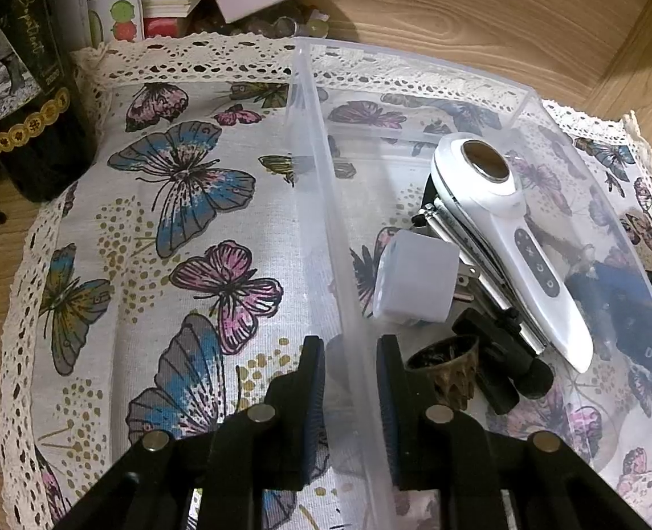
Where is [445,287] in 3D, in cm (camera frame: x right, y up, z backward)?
(5.0, -1.0, -14.0)

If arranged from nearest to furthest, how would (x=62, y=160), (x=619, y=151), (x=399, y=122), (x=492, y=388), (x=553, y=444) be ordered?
(x=553, y=444) < (x=492, y=388) < (x=62, y=160) < (x=399, y=122) < (x=619, y=151)

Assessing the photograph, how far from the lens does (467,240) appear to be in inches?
6.77

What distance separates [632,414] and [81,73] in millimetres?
436

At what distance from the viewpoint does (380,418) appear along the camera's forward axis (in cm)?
8.1

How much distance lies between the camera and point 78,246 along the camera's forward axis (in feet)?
0.520

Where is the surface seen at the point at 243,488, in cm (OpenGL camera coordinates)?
(-1.6, -4.2, -5.5)

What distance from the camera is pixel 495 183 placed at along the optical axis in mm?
161

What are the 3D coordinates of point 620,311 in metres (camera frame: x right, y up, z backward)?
(0.167, -0.028, -0.146)

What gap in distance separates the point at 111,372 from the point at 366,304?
4.91 inches

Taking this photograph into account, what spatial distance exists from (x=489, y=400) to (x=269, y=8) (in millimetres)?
299

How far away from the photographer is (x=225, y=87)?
213 millimetres

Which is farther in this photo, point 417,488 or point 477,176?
point 477,176

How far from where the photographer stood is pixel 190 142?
0.654ft

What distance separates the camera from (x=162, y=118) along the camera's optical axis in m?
0.207

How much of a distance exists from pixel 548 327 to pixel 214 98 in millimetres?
250

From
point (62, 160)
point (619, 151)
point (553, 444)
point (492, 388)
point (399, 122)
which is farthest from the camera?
point (619, 151)

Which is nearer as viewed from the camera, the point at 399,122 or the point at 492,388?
the point at 492,388

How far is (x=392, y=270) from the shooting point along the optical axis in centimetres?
14.4

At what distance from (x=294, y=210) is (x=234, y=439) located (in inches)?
5.55

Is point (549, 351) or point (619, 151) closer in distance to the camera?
point (549, 351)

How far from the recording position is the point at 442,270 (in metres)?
0.142

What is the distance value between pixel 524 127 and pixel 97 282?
0.910ft
